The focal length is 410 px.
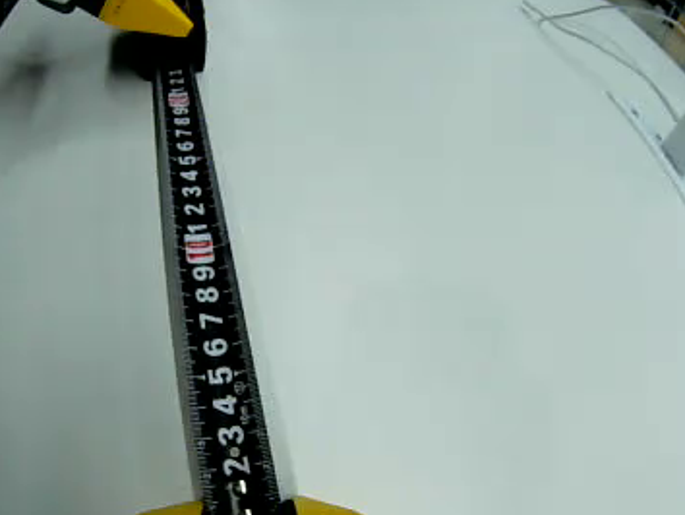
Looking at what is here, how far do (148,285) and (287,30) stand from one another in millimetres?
197

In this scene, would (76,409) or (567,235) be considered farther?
(567,235)

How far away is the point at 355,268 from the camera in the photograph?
16.2 centimetres

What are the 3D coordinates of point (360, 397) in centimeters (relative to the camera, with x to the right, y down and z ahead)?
(0.8, 4.8, 13.7)

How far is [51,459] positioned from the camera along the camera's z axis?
0.343ft

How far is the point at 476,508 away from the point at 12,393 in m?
0.18

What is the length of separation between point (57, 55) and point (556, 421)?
0.38 meters

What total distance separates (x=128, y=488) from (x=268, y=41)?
0.831ft

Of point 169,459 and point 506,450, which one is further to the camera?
point 506,450

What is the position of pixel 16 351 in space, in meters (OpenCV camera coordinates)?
(-0.127, 0.036, 0.121)

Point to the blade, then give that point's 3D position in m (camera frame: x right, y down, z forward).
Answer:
(202, 260), at (-0.050, 0.001, 0.140)

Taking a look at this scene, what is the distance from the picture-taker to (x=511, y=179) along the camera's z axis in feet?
0.67

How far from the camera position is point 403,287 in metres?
0.16

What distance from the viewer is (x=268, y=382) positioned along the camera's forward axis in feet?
0.44

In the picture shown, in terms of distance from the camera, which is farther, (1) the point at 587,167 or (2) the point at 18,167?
(1) the point at 587,167

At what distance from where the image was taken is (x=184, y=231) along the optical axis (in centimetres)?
14.6

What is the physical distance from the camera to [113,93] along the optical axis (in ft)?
0.66

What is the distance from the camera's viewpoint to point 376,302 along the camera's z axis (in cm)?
15.6
